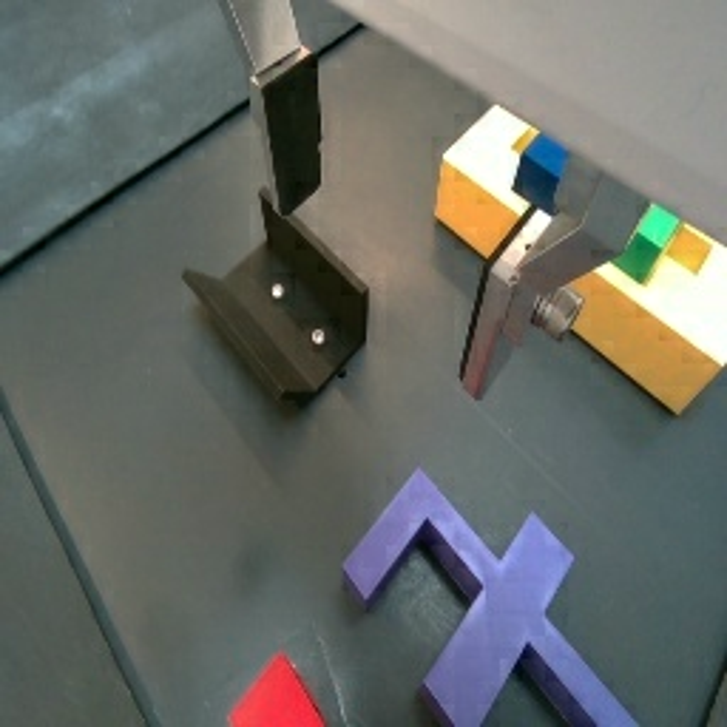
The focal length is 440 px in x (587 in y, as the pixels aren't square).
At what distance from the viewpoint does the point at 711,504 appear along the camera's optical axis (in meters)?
0.302

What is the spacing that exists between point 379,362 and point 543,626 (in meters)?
0.177

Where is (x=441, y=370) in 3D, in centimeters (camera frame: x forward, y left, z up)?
(34.8, -6.8, -0.5)

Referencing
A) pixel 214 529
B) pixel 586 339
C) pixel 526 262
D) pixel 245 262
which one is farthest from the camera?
pixel 245 262

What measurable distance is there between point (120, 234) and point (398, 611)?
351 millimetres

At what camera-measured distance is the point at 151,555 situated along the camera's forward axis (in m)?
0.290

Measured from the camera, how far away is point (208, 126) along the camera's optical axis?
47.3cm

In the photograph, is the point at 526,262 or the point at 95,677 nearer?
the point at 526,262

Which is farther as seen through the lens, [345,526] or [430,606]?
[345,526]

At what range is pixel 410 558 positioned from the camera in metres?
0.288

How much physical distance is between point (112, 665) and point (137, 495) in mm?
82

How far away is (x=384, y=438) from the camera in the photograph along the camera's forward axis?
0.324m

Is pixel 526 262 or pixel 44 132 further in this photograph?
pixel 44 132

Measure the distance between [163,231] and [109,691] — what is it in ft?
0.950

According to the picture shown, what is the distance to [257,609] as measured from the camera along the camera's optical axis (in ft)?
0.905

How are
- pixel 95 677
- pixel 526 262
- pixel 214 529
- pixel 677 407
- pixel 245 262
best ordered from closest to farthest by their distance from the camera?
pixel 526 262
pixel 95 677
pixel 214 529
pixel 677 407
pixel 245 262

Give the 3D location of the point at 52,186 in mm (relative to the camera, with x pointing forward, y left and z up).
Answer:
(403, 279, 122)

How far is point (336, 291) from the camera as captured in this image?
0.343m

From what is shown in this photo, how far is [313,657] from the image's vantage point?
26.4cm

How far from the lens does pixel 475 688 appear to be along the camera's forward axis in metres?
0.231

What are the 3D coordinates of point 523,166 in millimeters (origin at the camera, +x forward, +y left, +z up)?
(339, -129, 114)

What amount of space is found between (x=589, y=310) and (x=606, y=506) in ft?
0.364

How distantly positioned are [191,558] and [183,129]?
33.2cm
